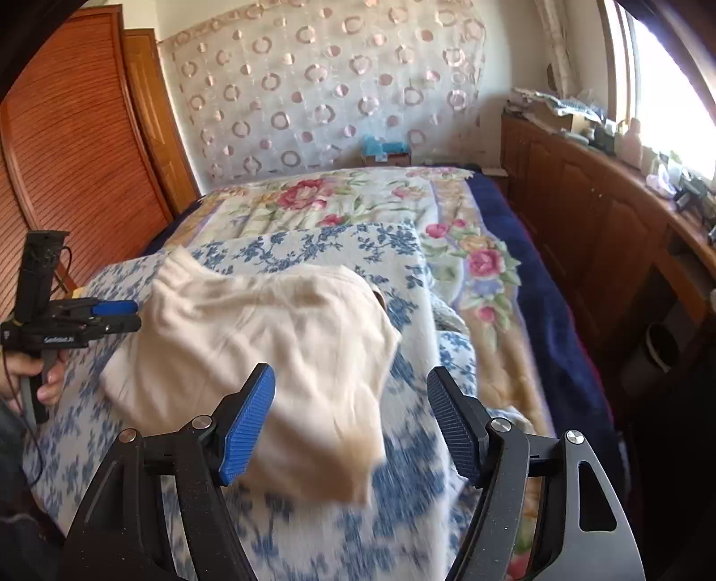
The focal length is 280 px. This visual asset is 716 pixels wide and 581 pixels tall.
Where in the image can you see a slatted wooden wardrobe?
[67,156]

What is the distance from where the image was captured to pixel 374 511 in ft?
0.402

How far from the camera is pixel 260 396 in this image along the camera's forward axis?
0.093 meters

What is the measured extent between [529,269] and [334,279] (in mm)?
649

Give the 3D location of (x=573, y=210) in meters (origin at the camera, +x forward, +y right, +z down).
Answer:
(0.936, 1.051, -0.403)

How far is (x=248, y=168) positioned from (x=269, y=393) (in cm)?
225.3

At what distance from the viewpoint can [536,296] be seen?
542mm

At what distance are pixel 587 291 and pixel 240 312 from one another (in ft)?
4.430

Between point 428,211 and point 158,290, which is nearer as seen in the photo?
point 158,290

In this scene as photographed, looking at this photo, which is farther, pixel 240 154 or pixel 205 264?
pixel 240 154

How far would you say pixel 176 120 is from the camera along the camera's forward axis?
156.9cm

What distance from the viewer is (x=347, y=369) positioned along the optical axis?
14.8 cm

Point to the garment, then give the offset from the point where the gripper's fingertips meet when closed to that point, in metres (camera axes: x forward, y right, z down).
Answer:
(278, 330), offset (0.037, -0.046, -0.015)

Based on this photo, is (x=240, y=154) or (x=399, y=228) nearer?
(x=399, y=228)

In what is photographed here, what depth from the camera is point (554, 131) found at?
0.923 meters

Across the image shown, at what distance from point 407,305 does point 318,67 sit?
6.336ft

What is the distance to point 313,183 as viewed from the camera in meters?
1.191

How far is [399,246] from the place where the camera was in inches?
11.76

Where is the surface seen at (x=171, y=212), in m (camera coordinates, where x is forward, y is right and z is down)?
(1.201, -0.959, -0.448)
